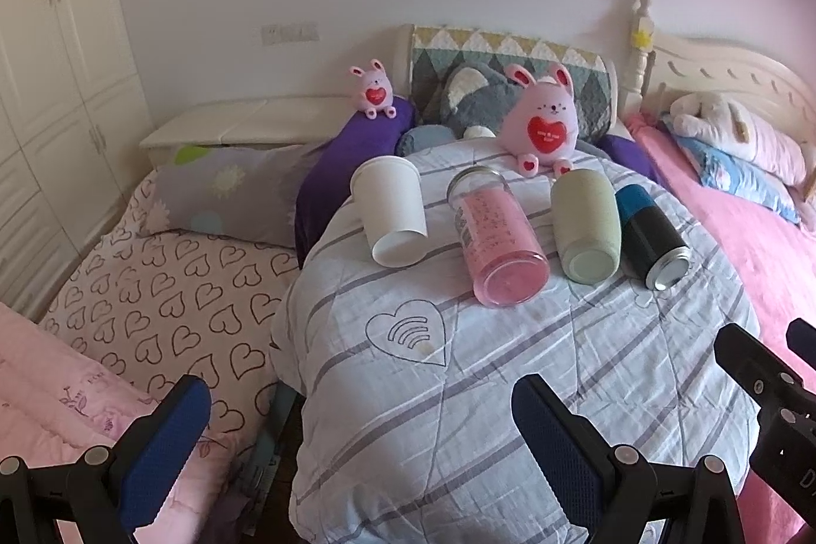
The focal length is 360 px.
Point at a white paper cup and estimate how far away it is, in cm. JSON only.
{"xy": [394, 218], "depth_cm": 31.4}
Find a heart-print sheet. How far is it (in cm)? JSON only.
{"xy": [172, 298], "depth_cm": 92.4}
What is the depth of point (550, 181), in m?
0.442
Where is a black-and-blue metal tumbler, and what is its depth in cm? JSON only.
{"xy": [650, 236], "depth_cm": 28.5}
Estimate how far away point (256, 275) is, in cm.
95.7
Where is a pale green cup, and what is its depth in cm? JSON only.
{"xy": [586, 227], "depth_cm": 29.0}
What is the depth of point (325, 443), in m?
0.272
